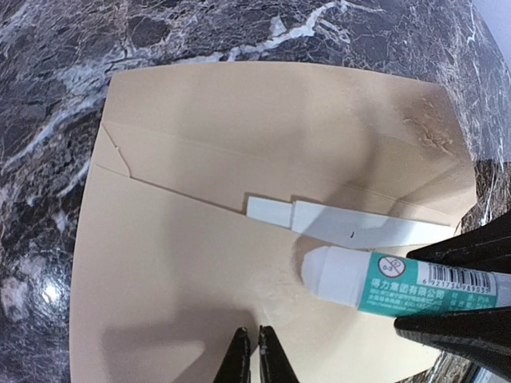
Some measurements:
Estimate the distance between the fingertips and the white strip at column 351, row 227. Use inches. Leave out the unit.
2.4
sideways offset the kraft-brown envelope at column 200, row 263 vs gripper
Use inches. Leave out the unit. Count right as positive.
-0.8
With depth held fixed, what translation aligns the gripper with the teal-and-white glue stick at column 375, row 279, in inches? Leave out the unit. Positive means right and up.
(1.6, 1.0)
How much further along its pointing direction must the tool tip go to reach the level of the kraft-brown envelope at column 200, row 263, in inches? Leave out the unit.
0.4
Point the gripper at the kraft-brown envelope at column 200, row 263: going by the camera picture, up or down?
up
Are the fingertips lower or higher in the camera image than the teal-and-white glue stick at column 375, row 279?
lower
